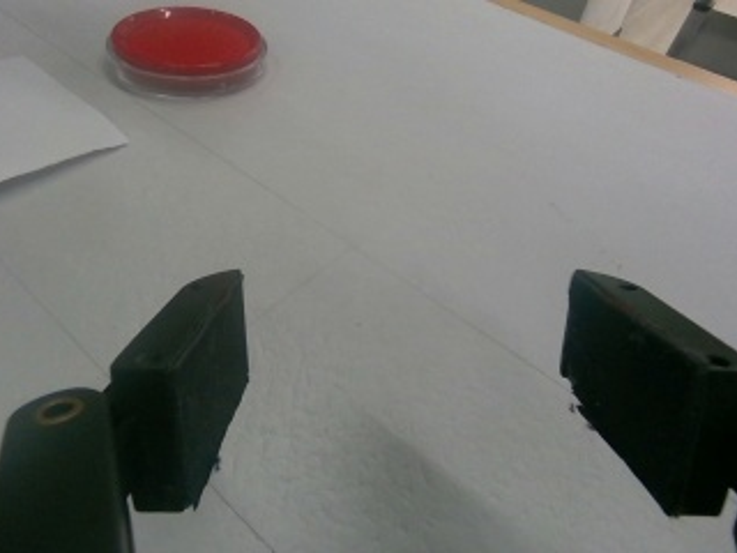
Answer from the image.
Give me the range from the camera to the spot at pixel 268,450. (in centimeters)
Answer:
Roughly 13.2cm.
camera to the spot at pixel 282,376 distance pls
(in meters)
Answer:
Roughly 0.148m from the viewpoint.
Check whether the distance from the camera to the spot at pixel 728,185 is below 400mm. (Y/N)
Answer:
Y
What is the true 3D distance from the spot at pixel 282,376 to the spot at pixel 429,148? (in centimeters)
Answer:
Roughly 14.2cm.
